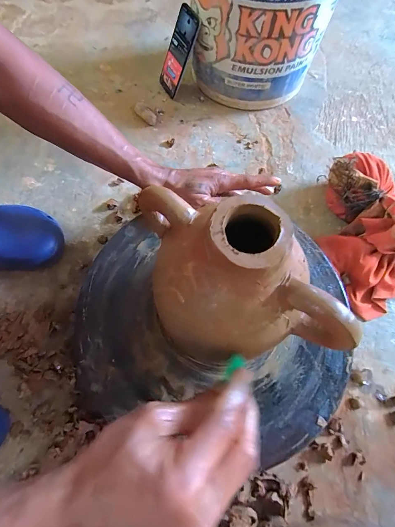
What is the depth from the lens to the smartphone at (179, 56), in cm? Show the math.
Edge pixels: (192, 9), (167, 93)
True span across the view ~ 18.7 cm
Span in pixels = sqrt((192 - 167)**2 + (93 - 9)**2) = 88 px
Focal length ~ 300 px
Depth = focal length * true span / span in pixels = 300 * 18.7 / 88 = 63.8 cm
